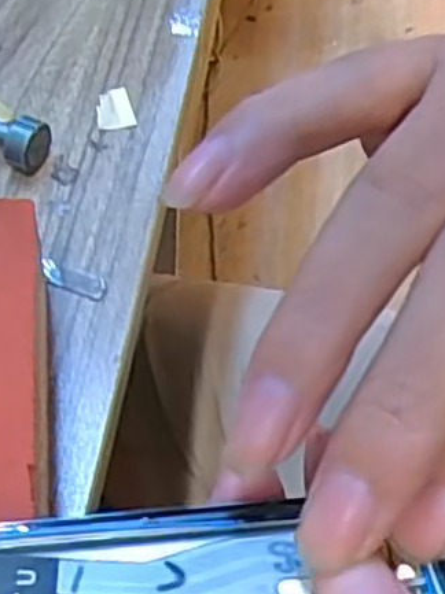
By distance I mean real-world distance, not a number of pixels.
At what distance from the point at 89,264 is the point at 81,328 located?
24 millimetres

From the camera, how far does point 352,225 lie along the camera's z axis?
15.4 cm

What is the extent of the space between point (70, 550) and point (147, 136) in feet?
0.61

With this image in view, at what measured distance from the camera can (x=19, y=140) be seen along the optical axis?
29.6 cm

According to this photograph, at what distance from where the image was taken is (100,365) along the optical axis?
265 mm

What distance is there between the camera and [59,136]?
0.32 metres

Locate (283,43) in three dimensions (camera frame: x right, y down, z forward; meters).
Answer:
(0.106, -0.442, 1.547)

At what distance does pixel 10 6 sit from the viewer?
355 mm

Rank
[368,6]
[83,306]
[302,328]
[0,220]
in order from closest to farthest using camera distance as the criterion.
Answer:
[302,328], [0,220], [83,306], [368,6]

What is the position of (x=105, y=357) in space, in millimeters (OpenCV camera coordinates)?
(-35, 18, 266)

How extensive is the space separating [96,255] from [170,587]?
0.14 meters

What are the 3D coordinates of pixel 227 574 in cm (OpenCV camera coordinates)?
(0.1, 5.0, 16.3)

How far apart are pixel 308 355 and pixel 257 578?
4.3cm

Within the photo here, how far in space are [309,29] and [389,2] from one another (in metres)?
0.17

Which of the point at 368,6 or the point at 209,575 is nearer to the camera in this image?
the point at 209,575

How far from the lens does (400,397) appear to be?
151 mm

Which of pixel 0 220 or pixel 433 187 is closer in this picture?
pixel 433 187

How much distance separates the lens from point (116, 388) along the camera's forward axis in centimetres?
26.1

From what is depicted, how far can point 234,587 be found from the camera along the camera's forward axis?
162mm

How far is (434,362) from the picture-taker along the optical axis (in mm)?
150

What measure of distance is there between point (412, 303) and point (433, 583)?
0.177 ft

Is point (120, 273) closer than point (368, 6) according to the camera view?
Yes

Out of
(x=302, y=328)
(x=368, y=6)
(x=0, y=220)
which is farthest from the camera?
(x=368, y=6)
